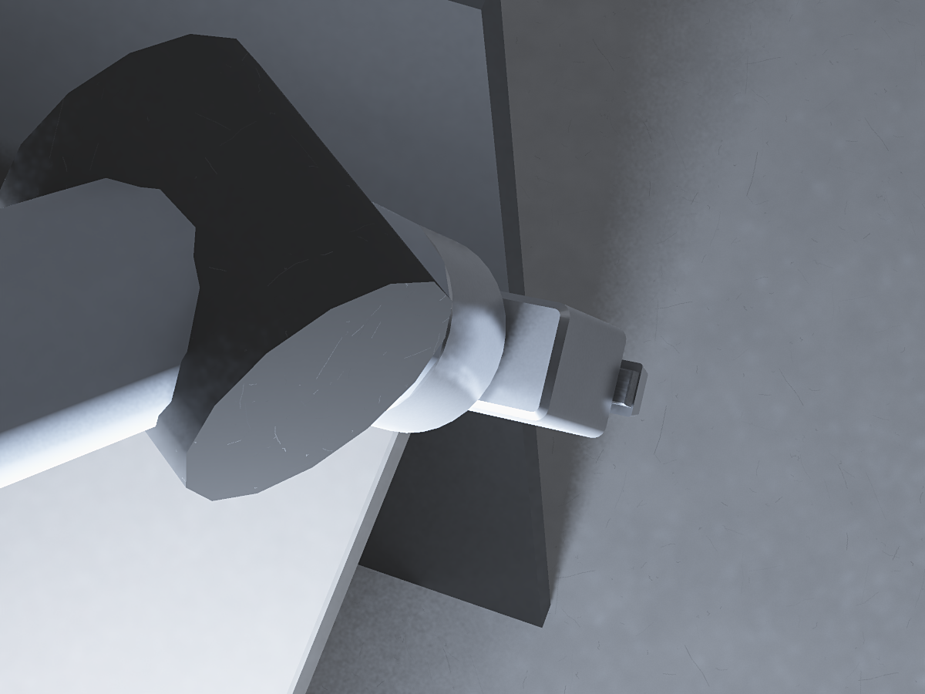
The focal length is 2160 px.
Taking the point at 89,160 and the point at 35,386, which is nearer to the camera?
the point at 35,386

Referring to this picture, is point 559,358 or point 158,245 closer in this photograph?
point 158,245

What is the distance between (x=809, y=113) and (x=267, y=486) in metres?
1.375

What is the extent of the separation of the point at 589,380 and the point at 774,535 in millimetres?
1097

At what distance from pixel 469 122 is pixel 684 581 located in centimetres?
82.9

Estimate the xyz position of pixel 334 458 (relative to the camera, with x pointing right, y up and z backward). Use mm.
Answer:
(-60, -52, -1010)

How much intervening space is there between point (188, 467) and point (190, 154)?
77mm

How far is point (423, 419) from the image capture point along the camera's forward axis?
0.637 metres

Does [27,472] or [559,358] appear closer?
[27,472]

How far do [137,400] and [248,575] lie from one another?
48.7 centimetres

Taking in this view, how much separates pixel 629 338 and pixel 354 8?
92.7 centimetres

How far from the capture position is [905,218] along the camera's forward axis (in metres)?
1.833

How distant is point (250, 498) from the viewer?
1004 mm

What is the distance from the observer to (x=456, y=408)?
0.641 meters

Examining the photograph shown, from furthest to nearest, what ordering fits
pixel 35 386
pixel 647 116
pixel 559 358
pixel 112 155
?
1. pixel 647 116
2. pixel 559 358
3. pixel 112 155
4. pixel 35 386

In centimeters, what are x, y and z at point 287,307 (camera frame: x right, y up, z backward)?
(-4.1, 0.9, -51.1)

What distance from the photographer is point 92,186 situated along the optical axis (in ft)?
1.723

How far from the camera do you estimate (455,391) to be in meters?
0.631

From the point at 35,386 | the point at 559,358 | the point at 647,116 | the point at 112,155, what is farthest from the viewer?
the point at 647,116

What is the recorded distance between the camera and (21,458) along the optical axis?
49.3 cm

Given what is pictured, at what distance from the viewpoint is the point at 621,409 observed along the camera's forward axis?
68.9 centimetres

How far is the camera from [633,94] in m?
1.896

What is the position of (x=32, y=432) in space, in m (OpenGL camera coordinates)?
(-0.098, -0.019, -0.491)
